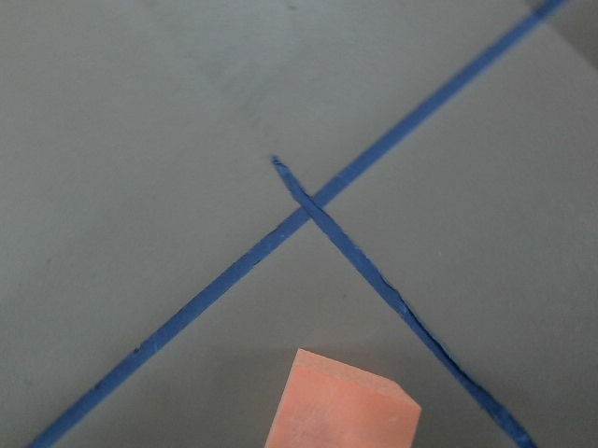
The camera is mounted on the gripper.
Is the distance from the camera to the surface at column 250, row 214 smaller than the distance from the camera to the surface at column 405, row 413? Answer yes or no.
no
How far into the scene is the surface at column 14, row 31, counting from the camera?
Depth: 0.291 m.
Camera-to-surface at column 464, row 289 range?
0.258 m, roughly.
